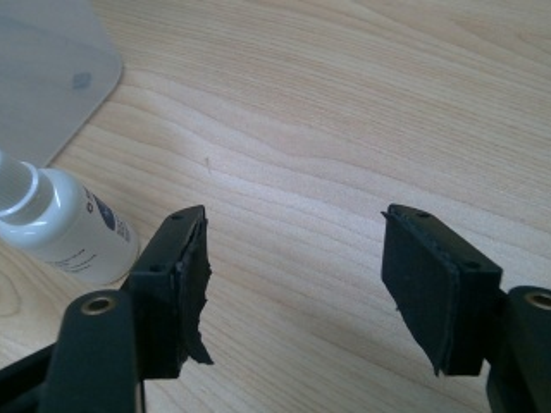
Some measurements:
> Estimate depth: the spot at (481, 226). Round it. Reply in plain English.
Roughly 15cm from the viewpoint.
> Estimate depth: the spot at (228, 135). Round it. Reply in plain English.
Roughly 19cm from the viewpoint.
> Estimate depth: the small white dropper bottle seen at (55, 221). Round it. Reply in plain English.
Roughly 12cm from the viewpoint.
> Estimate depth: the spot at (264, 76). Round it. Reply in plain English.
Roughly 20cm from the viewpoint.
